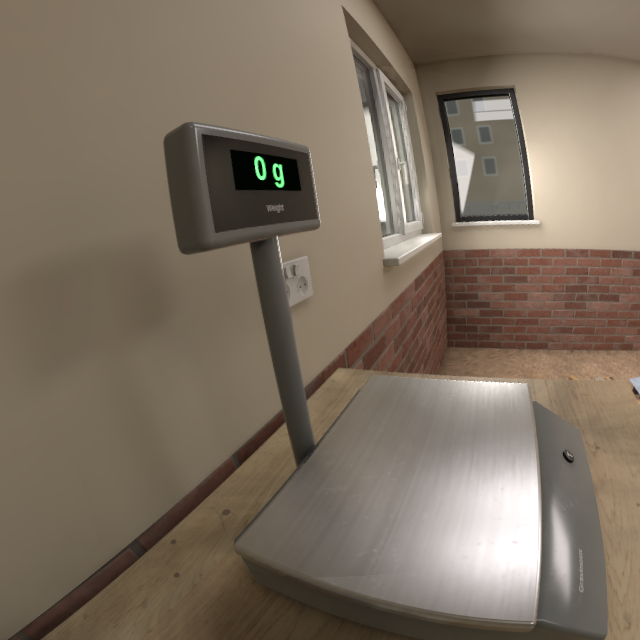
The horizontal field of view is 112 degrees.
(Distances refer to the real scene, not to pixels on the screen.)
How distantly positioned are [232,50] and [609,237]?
291.5 centimetres

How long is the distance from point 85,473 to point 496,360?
280.5 cm

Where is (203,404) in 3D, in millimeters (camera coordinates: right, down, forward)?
(-168, 122, 440)

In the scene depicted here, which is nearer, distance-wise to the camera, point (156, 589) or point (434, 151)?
point (156, 589)

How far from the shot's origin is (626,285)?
189.9 centimetres

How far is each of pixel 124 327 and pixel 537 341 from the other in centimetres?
303.1

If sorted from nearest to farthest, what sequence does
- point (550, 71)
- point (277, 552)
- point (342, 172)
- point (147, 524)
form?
point (277, 552)
point (147, 524)
point (342, 172)
point (550, 71)

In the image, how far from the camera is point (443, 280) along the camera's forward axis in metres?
2.646

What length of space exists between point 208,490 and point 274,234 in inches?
15.58

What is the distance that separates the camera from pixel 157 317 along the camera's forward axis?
374 millimetres

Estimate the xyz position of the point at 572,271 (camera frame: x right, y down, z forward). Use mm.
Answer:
(2096, -403, 2133)

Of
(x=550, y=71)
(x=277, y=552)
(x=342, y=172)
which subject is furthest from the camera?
(x=550, y=71)

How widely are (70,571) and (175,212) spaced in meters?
0.417

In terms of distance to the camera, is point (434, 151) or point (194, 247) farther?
point (434, 151)

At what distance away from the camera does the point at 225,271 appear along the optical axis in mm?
479

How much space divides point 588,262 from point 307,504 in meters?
2.927

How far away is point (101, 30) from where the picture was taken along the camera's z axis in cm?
22.9

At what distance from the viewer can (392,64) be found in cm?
146.5

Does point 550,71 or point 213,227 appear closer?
point 213,227

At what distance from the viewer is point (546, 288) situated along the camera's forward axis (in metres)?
2.291

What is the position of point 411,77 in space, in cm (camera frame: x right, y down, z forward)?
(70.3, -186.4, 196.6)

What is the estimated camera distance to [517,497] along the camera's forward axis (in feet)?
0.679

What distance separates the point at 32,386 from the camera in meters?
0.230
